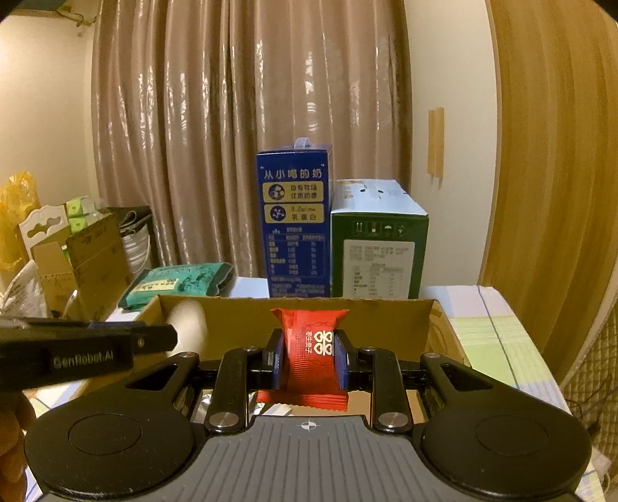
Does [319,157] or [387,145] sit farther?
[387,145]

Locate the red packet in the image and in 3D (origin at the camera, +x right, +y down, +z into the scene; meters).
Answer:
(309, 348), at (0.001, 0.037, 0.127)

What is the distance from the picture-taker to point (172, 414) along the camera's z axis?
54 millimetres

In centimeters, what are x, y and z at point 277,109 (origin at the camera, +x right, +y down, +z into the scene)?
(-13.2, -72.3, 119.1)

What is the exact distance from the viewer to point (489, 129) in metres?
0.449

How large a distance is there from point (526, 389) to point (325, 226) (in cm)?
36.8

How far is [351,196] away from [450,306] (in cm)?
28.0

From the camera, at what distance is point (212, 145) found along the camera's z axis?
127.0 centimetres

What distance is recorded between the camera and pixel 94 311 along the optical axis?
0.935 meters

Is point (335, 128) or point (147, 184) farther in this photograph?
point (147, 184)

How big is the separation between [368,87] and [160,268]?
1.097m

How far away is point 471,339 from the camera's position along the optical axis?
40.1cm

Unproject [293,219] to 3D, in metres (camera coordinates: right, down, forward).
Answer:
(-0.017, -0.059, 0.368)

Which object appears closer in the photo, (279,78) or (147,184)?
(279,78)

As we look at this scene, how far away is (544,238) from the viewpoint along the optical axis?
18.53 inches

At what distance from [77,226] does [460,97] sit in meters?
1.562

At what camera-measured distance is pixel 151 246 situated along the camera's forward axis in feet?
4.692

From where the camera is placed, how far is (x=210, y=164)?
1.300 metres
